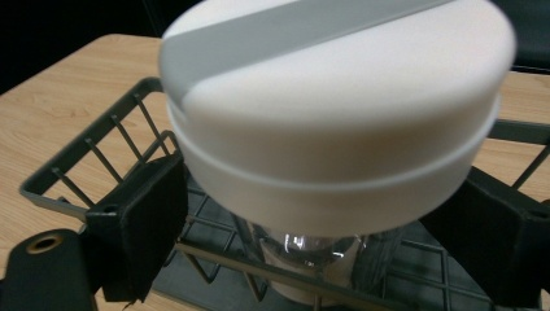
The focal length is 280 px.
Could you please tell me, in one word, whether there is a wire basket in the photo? Yes
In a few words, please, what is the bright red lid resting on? The lid is white and grey, not red; it's on a clear container.
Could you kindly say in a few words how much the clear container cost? I can't tell from the photo.
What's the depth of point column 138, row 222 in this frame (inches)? 2.5
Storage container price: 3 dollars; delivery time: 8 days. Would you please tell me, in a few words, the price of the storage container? 3 dollars
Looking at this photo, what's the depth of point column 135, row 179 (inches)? 2.9
